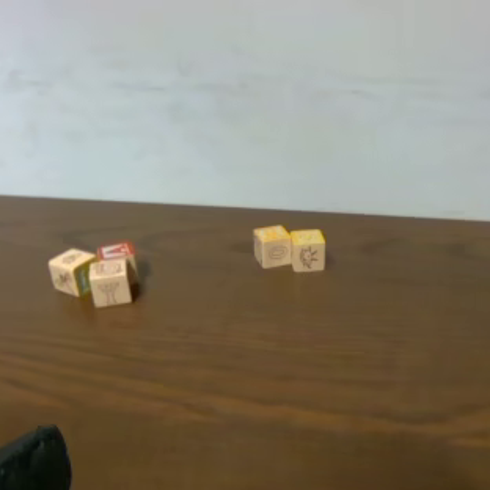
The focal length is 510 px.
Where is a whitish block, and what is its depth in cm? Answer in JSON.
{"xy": [274, 244], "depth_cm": 47.2}
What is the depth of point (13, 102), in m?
0.58
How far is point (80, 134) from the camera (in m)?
0.59
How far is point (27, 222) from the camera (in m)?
0.58
